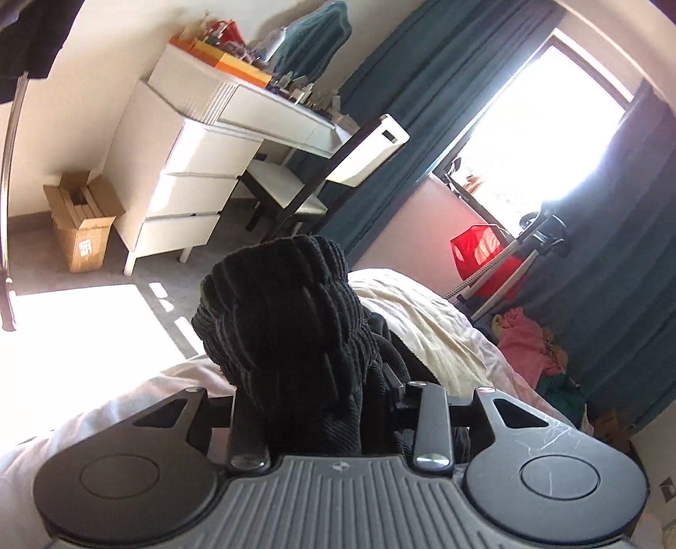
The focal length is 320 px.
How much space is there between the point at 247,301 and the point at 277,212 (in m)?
1.354

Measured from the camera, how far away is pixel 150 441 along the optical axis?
0.194ft

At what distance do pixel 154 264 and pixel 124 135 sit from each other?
0.557 m

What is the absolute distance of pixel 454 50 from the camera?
1427mm

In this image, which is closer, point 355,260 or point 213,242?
point 213,242

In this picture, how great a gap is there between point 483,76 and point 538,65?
0.517 metres

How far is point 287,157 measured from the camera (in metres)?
1.879

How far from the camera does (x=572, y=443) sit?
0.055 meters

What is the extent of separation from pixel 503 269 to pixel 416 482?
1.522m

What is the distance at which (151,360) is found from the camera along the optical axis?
874 millimetres

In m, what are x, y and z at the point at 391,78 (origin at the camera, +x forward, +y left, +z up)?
(1.630, -0.309, 1.353)

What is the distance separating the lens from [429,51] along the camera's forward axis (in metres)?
1.486

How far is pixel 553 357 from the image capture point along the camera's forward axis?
59.06 inches

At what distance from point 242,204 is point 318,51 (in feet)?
3.576

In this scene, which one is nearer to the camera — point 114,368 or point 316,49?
point 114,368

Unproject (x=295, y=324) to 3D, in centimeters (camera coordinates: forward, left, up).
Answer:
(7.7, 1.1, -0.7)

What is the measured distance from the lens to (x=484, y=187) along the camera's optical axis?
1.740 m

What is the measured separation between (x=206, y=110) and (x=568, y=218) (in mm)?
1818

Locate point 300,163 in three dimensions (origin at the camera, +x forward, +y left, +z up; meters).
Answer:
(1.916, 0.268, 0.846)

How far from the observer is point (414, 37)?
4.853 feet

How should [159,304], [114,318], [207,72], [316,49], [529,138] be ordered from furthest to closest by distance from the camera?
1. [529,138]
2. [316,49]
3. [159,304]
4. [114,318]
5. [207,72]

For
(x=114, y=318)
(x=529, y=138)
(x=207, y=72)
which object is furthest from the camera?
(x=529, y=138)

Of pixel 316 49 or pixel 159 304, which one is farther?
pixel 316 49
